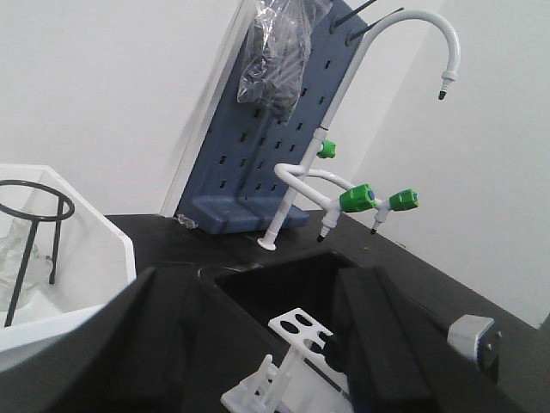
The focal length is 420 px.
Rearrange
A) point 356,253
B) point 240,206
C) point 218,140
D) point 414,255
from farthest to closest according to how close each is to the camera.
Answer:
point 414,255 → point 356,253 → point 240,206 → point 218,140

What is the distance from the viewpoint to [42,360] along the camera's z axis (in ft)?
0.241

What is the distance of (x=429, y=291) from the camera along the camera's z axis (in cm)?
112.7

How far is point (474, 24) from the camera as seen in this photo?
130.3 cm

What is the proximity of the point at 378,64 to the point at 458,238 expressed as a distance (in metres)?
0.599

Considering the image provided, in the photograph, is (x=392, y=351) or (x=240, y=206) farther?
(x=240, y=206)

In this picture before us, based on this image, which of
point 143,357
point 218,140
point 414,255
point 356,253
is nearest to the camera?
point 143,357

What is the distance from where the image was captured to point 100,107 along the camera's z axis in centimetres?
63.8

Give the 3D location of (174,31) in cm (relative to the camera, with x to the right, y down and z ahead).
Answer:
(-13.6, -25.1, 67.1)

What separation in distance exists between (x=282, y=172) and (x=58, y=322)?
18.57 inches

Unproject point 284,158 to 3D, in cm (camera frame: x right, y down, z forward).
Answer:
(5.7, -7.8, 104.2)

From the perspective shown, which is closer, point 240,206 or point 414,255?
point 240,206

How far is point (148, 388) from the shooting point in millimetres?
73

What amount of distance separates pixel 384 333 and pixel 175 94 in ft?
2.271

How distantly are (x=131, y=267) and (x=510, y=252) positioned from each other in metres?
1.201

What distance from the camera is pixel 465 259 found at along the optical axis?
133.2 centimetres

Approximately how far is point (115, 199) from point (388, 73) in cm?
95.4

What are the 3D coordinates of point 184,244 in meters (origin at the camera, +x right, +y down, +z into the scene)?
(-0.138, 0.098, 0.763)

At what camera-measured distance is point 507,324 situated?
1.151 metres

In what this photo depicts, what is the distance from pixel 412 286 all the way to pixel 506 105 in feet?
2.049

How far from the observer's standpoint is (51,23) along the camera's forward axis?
0.532 meters

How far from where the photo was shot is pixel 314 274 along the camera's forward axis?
1004 mm

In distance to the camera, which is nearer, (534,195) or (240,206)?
(240,206)
